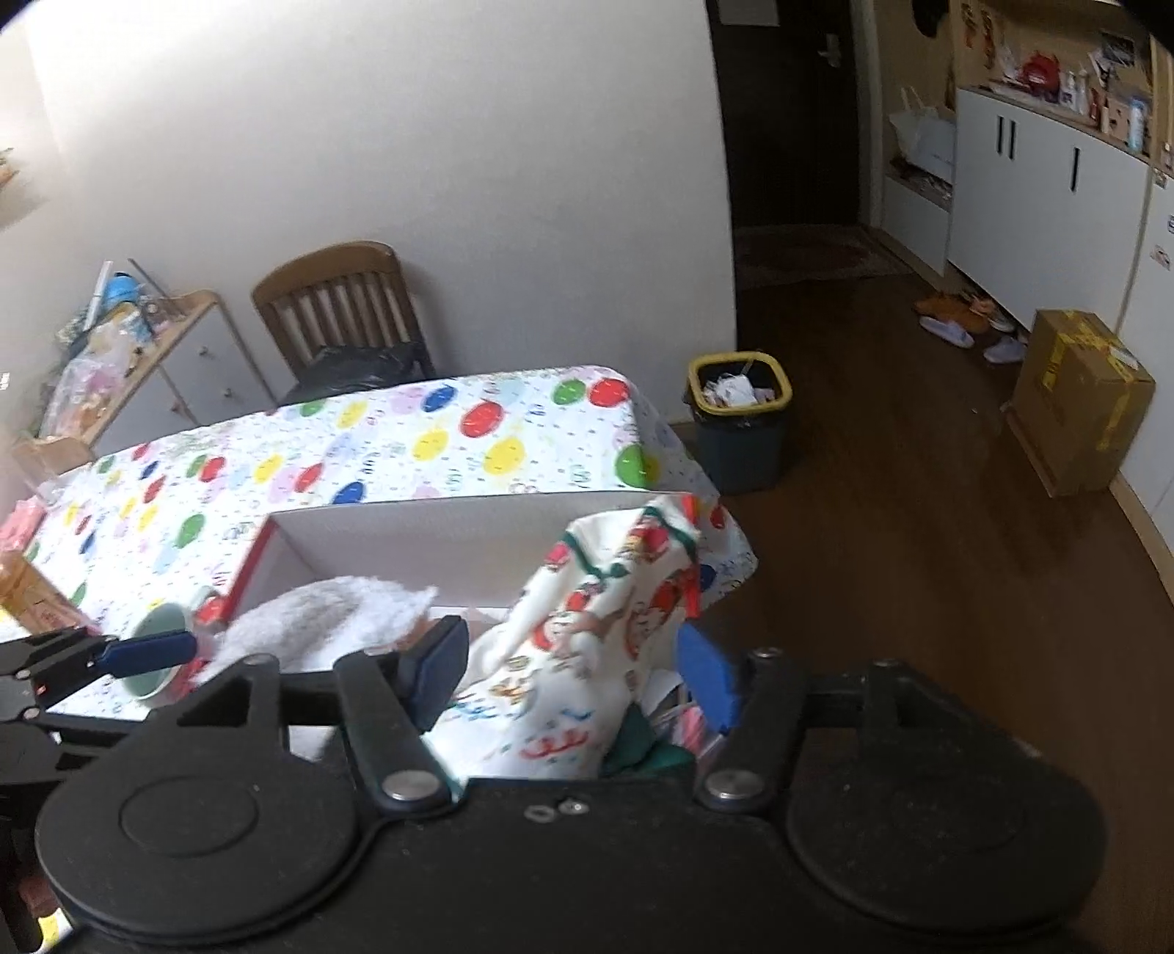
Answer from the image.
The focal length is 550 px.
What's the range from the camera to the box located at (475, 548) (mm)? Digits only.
310
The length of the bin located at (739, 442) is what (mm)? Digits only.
338
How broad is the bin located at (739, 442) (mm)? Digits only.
200
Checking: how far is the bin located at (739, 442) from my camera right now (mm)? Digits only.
1181
